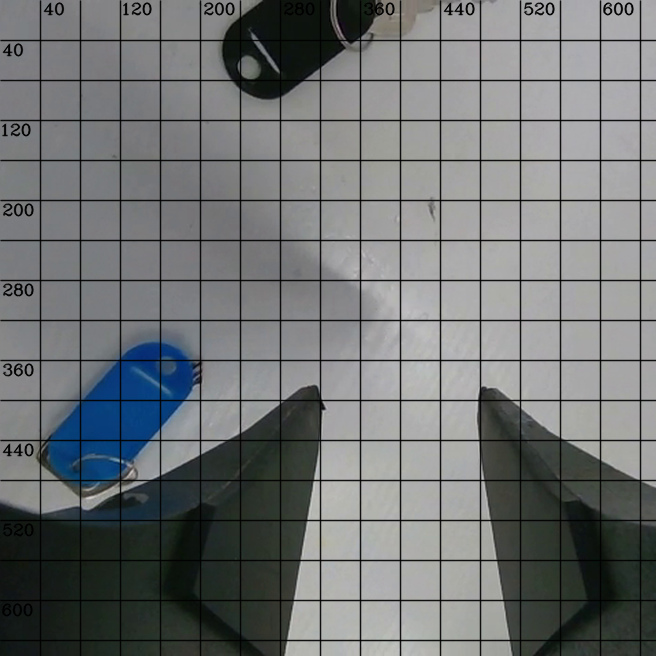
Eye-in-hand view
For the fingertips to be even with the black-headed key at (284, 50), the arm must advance 7.2 centimetres.
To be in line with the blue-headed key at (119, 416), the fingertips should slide 8.1 centimetres to the left.
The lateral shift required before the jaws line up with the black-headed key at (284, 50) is 3.1 centimetres to the left.
